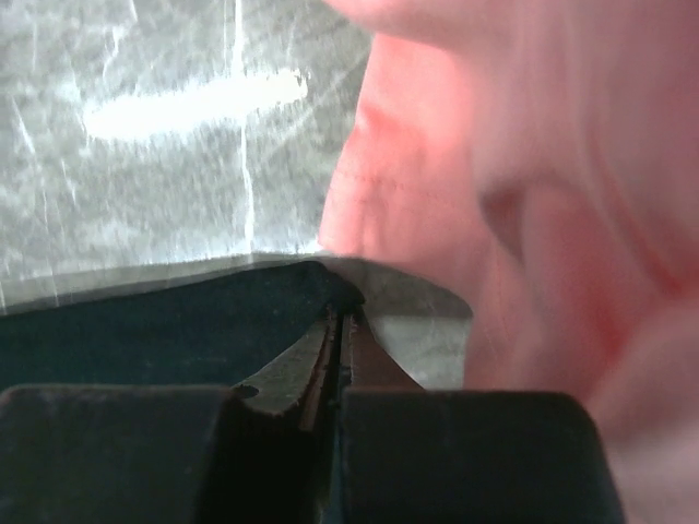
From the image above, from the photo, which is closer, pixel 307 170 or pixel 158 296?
pixel 307 170

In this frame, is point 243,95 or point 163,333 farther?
point 163,333

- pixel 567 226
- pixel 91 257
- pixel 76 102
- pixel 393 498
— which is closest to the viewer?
pixel 393 498

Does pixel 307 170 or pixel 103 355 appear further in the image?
pixel 103 355

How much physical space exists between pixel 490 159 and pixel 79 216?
14.0 cm

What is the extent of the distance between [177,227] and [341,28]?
0.084m

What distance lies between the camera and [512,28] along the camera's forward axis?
0.107 m

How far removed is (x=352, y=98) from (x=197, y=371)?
12.1 centimetres

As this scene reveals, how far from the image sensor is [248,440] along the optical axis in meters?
0.041

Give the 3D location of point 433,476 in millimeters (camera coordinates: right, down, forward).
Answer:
(5, 15, 30)

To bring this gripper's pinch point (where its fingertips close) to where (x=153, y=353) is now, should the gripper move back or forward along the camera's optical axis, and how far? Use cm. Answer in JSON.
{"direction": "forward", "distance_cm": 2.2}

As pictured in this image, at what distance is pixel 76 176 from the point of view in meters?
0.145

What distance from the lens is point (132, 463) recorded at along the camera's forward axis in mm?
30

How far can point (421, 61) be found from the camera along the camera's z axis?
0.396 ft

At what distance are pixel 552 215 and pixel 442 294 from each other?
4.9 centimetres

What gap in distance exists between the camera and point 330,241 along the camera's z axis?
0.476 feet

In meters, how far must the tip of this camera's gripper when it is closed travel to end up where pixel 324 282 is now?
0.013

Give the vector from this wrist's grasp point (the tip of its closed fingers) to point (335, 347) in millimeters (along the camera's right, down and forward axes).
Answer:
(0, 3, -45)

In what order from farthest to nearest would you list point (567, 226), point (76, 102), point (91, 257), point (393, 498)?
1. point (91, 257)
2. point (76, 102)
3. point (567, 226)
4. point (393, 498)

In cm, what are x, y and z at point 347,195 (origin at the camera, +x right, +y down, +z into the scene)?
(-0.3, -2.0, 13.7)

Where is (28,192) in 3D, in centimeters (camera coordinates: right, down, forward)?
(-11.6, -2.4, 14.9)

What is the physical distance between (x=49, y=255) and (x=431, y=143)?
0.474ft

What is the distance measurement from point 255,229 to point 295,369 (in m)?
0.071

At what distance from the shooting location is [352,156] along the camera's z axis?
13.3 centimetres

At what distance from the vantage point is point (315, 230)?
0.145 metres

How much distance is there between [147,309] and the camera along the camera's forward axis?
16.4cm

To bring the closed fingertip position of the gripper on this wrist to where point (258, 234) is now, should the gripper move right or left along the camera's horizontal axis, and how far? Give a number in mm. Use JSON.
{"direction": "left", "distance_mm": 29}
